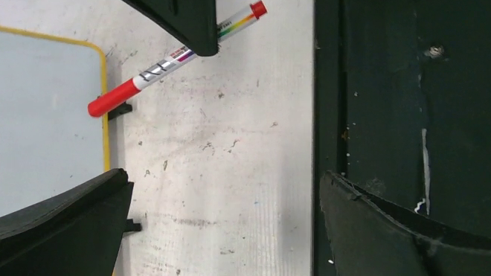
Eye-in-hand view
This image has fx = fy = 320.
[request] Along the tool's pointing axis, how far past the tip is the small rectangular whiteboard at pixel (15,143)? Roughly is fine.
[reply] 4 inches.
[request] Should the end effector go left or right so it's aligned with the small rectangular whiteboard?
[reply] Easy: left.
